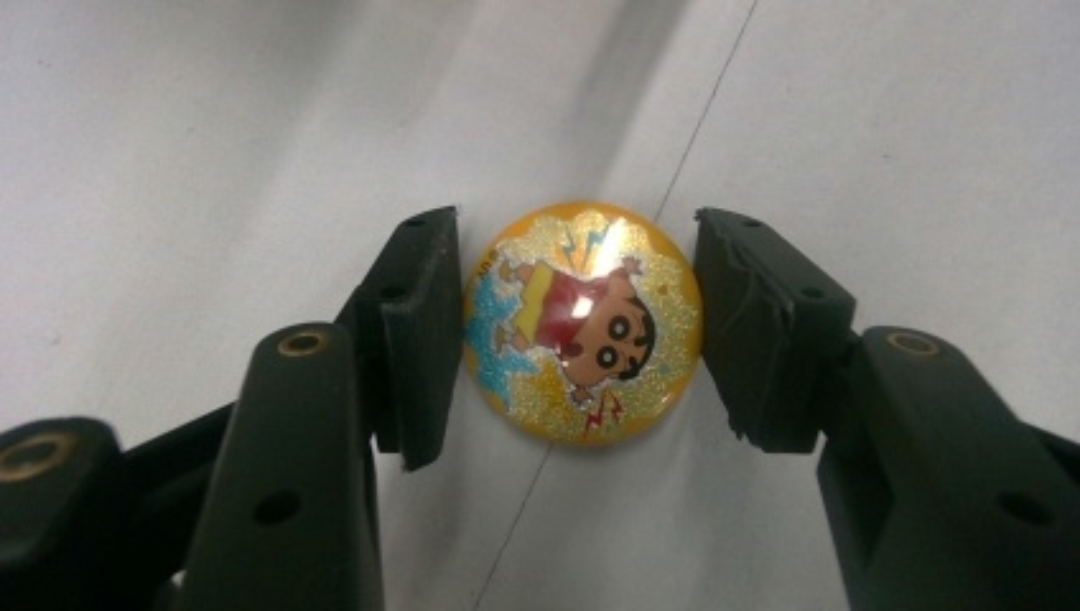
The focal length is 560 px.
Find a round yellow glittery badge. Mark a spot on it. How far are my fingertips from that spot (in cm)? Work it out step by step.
Where the fingertips would meet: pixel (564, 281), depth ≈ 10.8 cm
Round yellow glittery badge: pixel (582, 299), depth ≈ 9.1 cm
Forward = object depth − fingertip depth = 9.1 − 10.8 = -1.7 cm
Right of the fingertips ≈ 0.2 cm
Down from the fingertips ≈ 0.4 cm
Straight-line distance = √(forward² + right² + down²) = √((-1.7)² + 0.2² + 0.4²) = 1.8 cm
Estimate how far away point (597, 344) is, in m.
0.090
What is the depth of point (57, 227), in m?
0.107
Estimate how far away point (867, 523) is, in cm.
6.5
